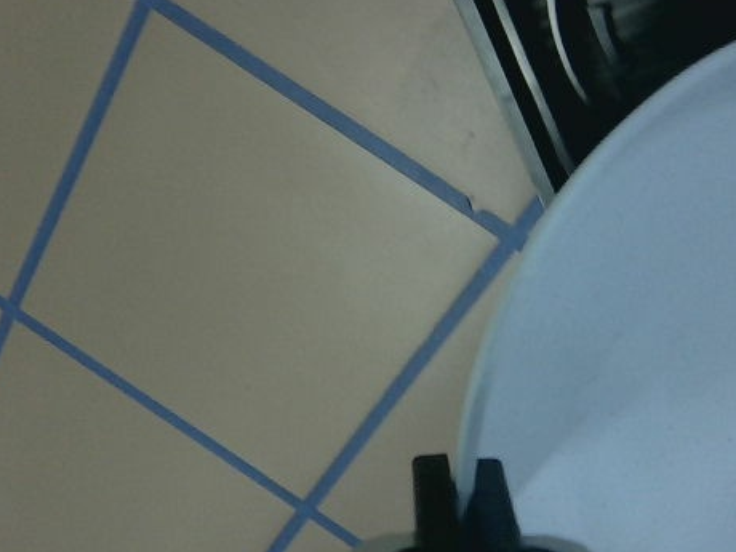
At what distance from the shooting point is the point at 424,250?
16.29 inches

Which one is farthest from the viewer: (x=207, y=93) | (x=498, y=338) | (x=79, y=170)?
(x=79, y=170)

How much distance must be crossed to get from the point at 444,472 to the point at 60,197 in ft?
1.253

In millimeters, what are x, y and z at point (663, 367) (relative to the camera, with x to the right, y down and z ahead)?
(76, 24, 190)

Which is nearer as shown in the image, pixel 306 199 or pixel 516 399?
pixel 516 399

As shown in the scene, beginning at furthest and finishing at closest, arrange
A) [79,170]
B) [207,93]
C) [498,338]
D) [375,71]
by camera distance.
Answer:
[79,170]
[207,93]
[375,71]
[498,338]

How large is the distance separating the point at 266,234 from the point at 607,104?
20.3 cm

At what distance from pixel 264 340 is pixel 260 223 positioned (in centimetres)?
8.0

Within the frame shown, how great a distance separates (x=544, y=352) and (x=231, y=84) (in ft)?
0.928

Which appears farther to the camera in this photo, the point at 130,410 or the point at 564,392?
the point at 130,410

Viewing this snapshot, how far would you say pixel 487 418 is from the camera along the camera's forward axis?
170mm

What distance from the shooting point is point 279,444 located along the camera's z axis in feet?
1.657

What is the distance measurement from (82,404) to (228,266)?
0.565 ft

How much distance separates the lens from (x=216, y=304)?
1.532 feet

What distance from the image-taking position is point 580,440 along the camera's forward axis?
189mm

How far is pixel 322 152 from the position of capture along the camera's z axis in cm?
40.4

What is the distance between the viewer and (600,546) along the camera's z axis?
0.198 meters

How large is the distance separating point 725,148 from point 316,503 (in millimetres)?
414

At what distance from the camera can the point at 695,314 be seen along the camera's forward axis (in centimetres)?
18.6

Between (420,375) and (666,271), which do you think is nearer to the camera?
(666,271)

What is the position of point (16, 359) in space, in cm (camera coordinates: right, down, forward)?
(-24.5, 5.8, 53.3)

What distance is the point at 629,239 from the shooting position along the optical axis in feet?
0.557

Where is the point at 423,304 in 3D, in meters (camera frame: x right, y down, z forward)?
(0.032, 0.017, 0.428)
